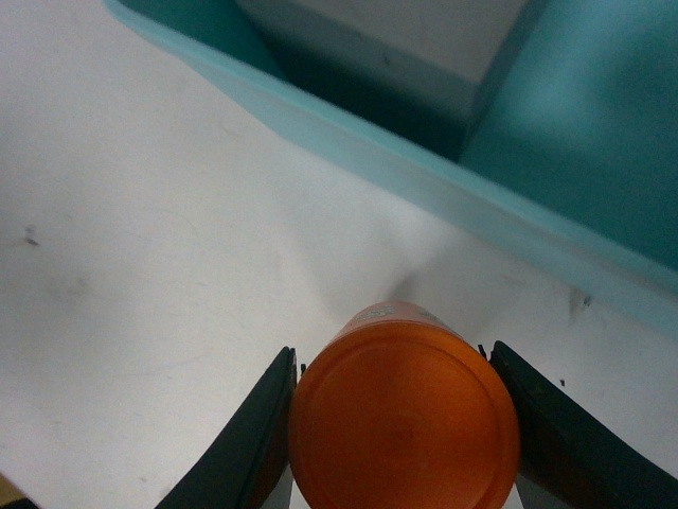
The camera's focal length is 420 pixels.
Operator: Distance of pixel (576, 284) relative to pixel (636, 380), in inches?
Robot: That's roughly 2.0 in.
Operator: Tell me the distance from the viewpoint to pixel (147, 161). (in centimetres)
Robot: Roughly 22.0 cm from the viewpoint.
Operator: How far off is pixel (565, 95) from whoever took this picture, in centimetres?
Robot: 18.6 cm.
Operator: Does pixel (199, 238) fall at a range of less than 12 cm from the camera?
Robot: No.
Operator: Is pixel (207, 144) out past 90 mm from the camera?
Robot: Yes.
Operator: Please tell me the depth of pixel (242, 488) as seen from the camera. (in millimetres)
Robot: It's roughly 61 mm from the lens.
